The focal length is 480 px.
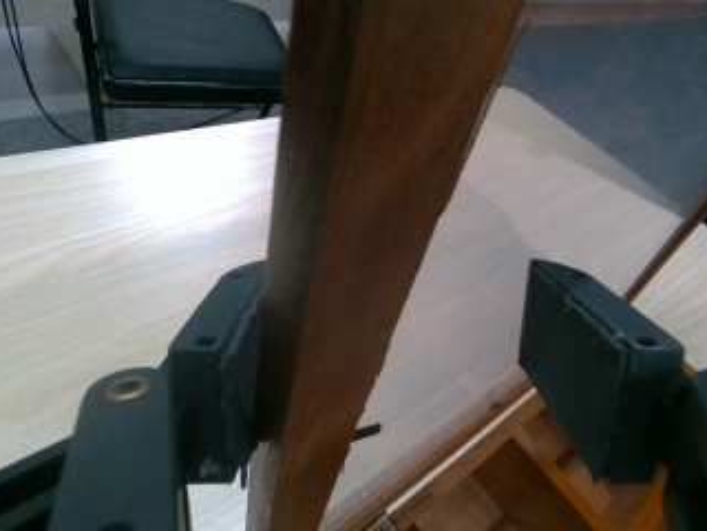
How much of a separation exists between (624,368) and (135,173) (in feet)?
1.149

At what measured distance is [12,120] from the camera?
4.055 feet

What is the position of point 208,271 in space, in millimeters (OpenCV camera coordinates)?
(-91, 4, 302)

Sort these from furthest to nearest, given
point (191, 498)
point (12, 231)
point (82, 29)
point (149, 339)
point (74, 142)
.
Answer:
point (74, 142), point (82, 29), point (12, 231), point (149, 339), point (191, 498)

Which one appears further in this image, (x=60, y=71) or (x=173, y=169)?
(x=60, y=71)

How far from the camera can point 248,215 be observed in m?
0.344

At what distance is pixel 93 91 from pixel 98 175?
2.223 ft

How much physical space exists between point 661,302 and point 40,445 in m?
0.440

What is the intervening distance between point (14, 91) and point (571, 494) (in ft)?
5.286

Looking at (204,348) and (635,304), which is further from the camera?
(635,304)

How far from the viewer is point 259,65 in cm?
97.0

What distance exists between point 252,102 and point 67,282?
2.583ft

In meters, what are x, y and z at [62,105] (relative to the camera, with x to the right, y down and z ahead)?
(-0.787, -0.433, 1.290)

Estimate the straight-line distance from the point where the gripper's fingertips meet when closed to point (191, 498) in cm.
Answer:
16.1

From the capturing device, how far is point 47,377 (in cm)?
23.4

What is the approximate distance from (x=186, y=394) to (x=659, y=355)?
0.066 m

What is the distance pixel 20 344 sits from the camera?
0.242 metres

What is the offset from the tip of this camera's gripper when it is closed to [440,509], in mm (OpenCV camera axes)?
(34, 116, 128)

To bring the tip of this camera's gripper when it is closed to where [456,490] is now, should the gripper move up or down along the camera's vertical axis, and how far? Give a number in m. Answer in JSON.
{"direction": "down", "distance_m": 0.110}

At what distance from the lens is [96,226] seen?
0.996ft

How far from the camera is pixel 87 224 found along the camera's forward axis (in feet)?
0.993

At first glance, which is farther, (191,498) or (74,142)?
(74,142)

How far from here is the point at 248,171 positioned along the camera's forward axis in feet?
1.240

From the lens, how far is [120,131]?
4.174 feet

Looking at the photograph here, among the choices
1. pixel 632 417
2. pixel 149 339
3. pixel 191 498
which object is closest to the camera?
pixel 632 417

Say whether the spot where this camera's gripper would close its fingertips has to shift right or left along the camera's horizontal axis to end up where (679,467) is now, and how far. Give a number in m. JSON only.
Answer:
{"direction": "right", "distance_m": 0.035}

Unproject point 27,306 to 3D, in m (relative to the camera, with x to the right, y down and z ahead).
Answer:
(-0.175, 0.022, 0.256)
